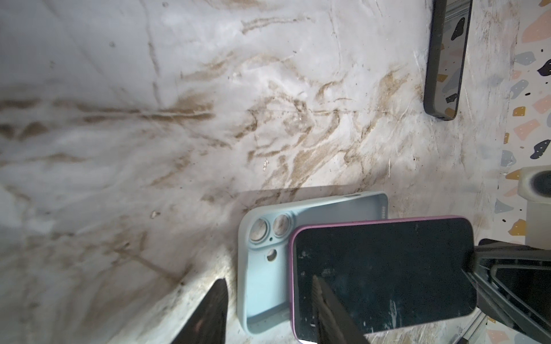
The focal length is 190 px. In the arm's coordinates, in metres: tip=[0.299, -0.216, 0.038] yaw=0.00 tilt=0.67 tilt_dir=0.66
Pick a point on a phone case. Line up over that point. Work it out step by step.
Phone case: at (263, 274)
Where the gripper would land: (245, 267)
Error right in the picture ~ 0.013 m
Error up in the picture ~ -0.008 m
Picture right, in the arm's axes = (cos(yaw), sin(yaw)) = (cos(0.00), sin(0.00)) = (1.000, 0.000)
Picture up, in the arm's axes = (-sin(yaw), cos(yaw)) = (0.000, 1.000)
Move = error right * picture right + error up * picture up = 0.013 * (1.000, 0.000) + (-0.008) * (0.000, 1.000) = (0.013, -0.008) m
Target = tip + move = (0.299, -0.216) + (0.013, -0.008) = (0.312, -0.224) m
Length of the move = sqrt(0.013**2 + (-0.008)**2) = 0.015 m
Lined up already (within 0.02 m)? 0.015 < 0.02, so yes
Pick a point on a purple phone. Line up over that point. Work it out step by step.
Purple phone: at (391, 267)
Where the gripper would land: (245, 267)
Error right in the picture ~ 0.098 m
Error up in the picture ~ -0.011 m
Picture right, in the arm's axes = (cos(yaw), sin(yaw)) = (cos(0.00), sin(0.00)) = (1.000, 0.000)
Picture up, in the arm's axes = (-sin(yaw), cos(yaw)) = (0.000, 1.000)
Move = error right * picture right + error up * picture up = 0.098 * (1.000, 0.000) + (-0.011) * (0.000, 1.000) = (0.098, -0.011) m
Target = tip + move = (0.299, -0.216) + (0.098, -0.011) = (0.397, -0.227) m
Length of the move = sqrt(0.098**2 + (-0.011)**2) = 0.099 m
Lined up already (within 0.02 m)? 0.099 >= 0.02, so no
